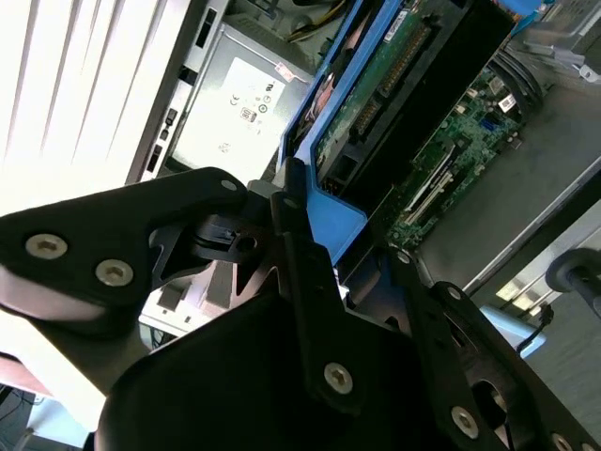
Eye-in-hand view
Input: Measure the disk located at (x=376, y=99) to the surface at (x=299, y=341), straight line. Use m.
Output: Close to 0.091 meters.
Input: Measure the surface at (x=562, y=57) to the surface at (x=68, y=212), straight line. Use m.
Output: Close to 0.370 meters.
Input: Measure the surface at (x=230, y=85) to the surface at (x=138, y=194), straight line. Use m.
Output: Close to 0.223 meters.
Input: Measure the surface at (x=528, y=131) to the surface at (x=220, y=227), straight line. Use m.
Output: Close to 0.444 meters.
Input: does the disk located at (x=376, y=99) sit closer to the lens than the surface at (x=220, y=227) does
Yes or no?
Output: No.
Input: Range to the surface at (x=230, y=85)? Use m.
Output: 0.288 meters.
